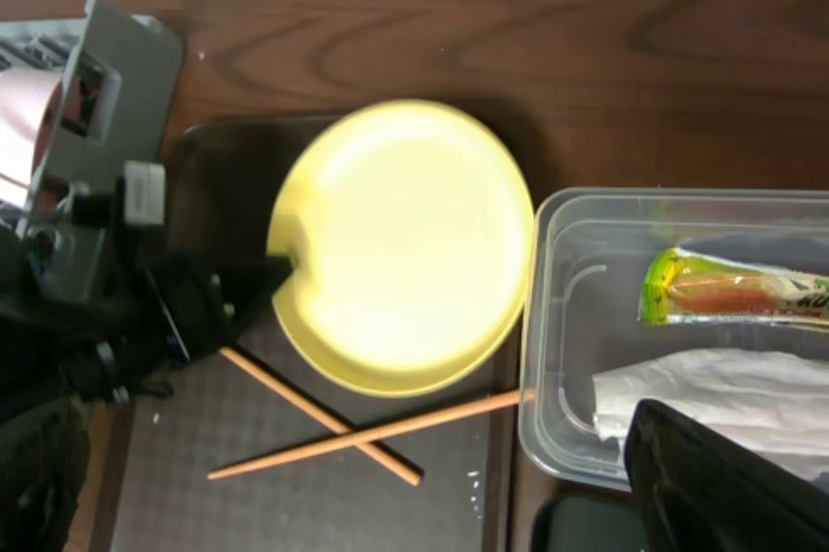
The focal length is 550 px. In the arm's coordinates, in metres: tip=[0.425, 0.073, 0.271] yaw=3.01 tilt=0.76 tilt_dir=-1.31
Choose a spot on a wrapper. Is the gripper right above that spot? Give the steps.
Wrapper: pixel (769, 289)
Spot straight below the gripper: (497, 409)
Offset right in the image ≈ 0.145 m
Offset up in the image ≈ 0.063 m
Image right, in the arm's axes = (cos(yaw), sin(yaw)) = (cos(3.01), sin(3.01)) = (-0.991, 0.131)
Image up, in the arm's axes = (-sin(yaw), cos(yaw)) = (-0.131, -0.991)
Move = offset right × image right + offset up × image up = 0.145 × (-0.991, 0.131) + 0.063 × (-0.131, -0.991) = (-0.152, -0.043) m
Goal = tip + move = (0.425, 0.073) + (-0.152, -0.043) = (0.273, 0.030) m
Distance to move = √((-0.152)² + (-0.043)²) = 0.158 m
Lined up (within 0.02 m)? 0.158 ≥ 0.02, so no
